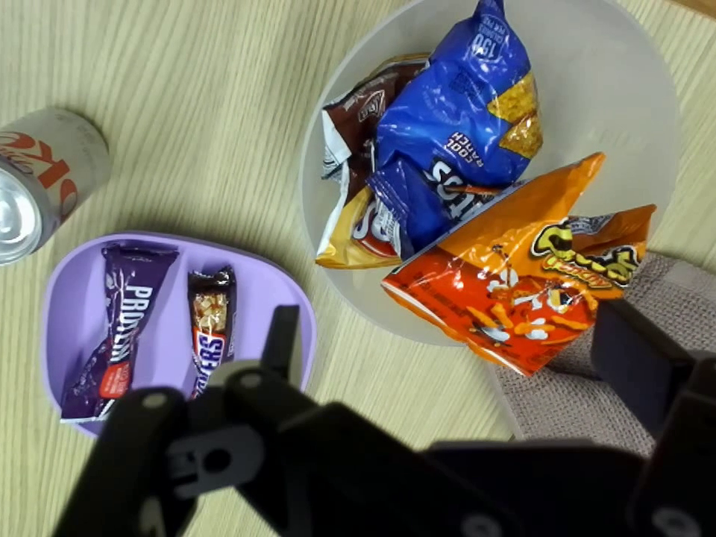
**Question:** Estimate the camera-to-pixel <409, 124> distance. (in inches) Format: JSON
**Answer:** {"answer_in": 10.8}

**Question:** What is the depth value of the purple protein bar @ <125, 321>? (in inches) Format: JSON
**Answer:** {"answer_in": 14.7}

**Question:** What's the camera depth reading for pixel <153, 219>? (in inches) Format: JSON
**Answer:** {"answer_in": 14.6}

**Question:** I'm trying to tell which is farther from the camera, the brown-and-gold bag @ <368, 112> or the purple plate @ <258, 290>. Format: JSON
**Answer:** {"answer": "purple plate"}

